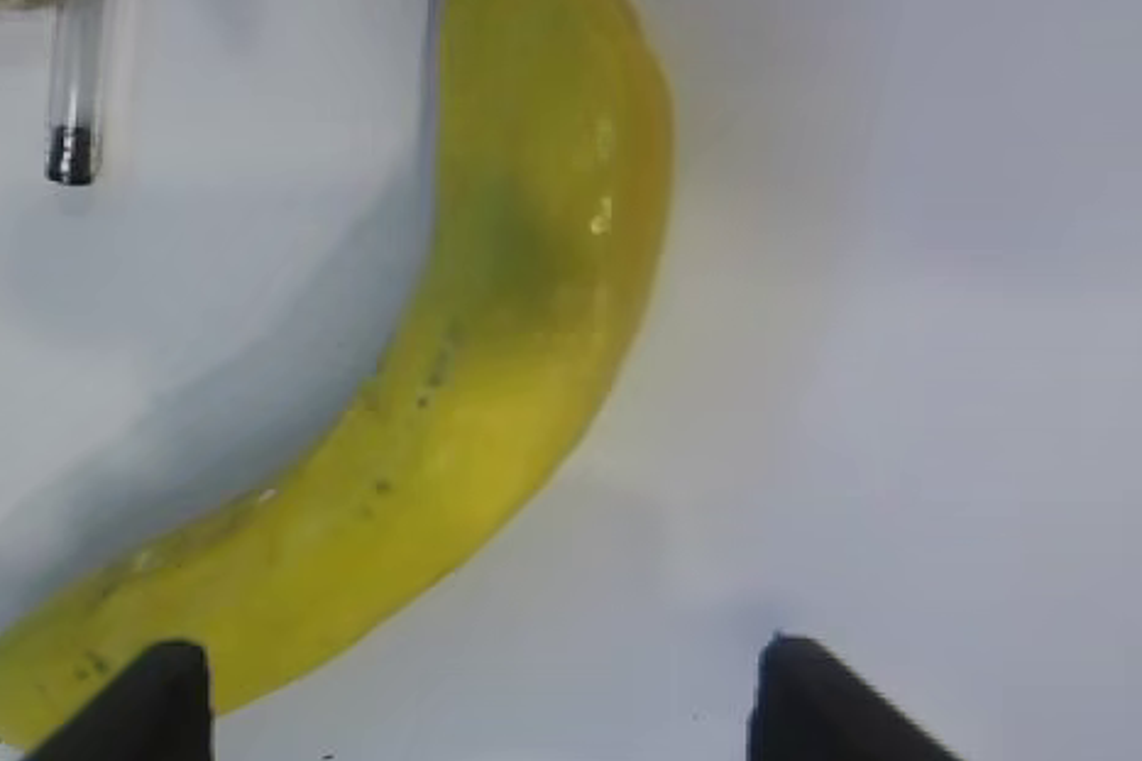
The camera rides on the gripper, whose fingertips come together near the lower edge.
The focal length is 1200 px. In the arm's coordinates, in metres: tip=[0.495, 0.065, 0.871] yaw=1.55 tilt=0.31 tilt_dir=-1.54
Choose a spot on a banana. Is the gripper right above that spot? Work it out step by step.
Banana: pixel (480, 329)
Spot straight below the gripper: (651, 396)
Gap right in the image ~ -0.019 m
Gap up in the image ~ 0.023 m
Image right, in the arm's axes = (cos(yaw), sin(yaw)) = (cos(1.55), sin(1.55)) = (0.021, 1.000)
Image up, in the arm's axes = (-sin(yaw), cos(yaw)) = (-1.000, 0.021)
Move = gap right * image right + gap up * image up = -0.019 * (0.021, 1.000) + 0.023 * (-1.000, 0.021) = (-0.023, -0.019) m
Goal = tip + move = (0.495, 0.065) + (-0.023, -0.019) = (0.472, 0.046) m
Distance to move = sqrt((-0.023)**2 + (-0.019)**2) = 0.030 m
Lined up (within 0.02 m)? 0.030 >= 0.02, so no
